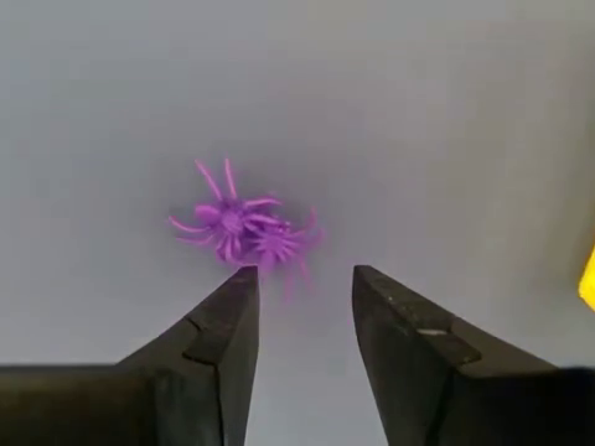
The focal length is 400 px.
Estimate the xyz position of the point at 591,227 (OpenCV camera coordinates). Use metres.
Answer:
(0.104, 0.002, 0.150)

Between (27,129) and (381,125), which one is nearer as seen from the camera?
(27,129)

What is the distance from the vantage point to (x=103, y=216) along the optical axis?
0.11 metres

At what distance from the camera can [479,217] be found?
13.9 centimetres

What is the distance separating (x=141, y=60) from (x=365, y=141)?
0.07 m

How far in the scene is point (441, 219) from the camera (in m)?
0.14

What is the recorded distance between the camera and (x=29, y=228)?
0.358 feet

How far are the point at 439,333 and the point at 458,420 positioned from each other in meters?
0.01

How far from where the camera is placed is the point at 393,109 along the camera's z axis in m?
0.12

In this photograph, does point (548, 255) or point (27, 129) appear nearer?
point (27, 129)

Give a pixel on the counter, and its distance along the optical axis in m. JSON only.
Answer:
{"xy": [19, 148], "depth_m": 0.102}

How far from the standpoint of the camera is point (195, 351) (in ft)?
0.20

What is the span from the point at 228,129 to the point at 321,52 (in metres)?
0.03

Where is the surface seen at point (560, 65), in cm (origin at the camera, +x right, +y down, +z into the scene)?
(8.0, -4.8, 12.8)

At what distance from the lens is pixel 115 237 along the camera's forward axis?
0.12 m

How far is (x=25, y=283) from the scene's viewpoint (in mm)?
113

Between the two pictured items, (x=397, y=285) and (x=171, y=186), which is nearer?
(x=397, y=285)

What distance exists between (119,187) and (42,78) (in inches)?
1.33
